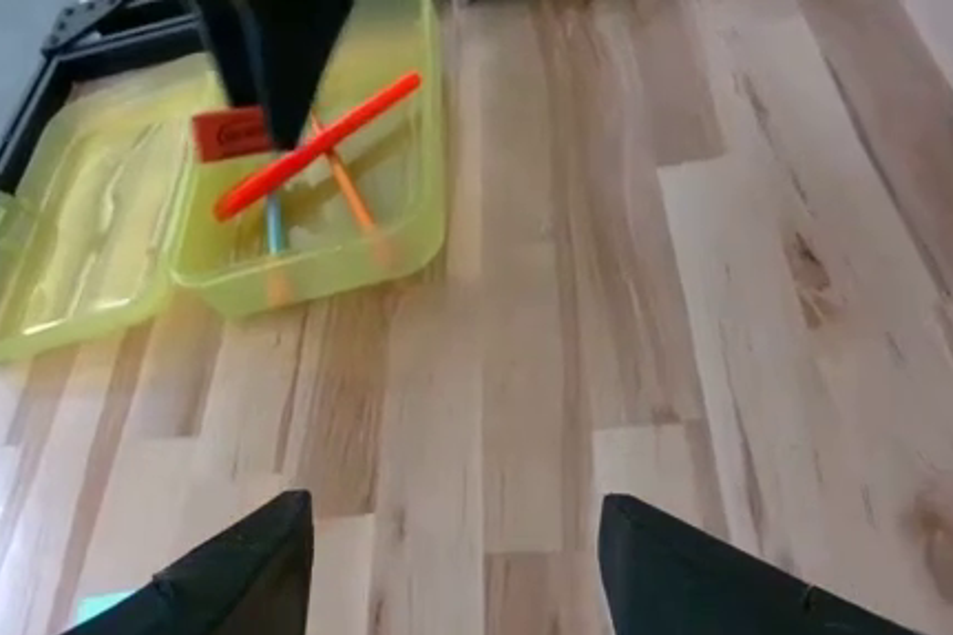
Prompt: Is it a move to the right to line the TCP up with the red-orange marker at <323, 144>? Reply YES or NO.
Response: NO.

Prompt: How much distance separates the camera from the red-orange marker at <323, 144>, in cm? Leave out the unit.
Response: 38.9

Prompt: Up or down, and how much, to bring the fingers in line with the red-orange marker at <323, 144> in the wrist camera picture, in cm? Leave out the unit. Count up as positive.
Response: 5.5

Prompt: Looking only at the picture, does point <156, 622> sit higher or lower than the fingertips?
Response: Lower.

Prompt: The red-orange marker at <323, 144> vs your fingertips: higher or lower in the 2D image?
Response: Higher.

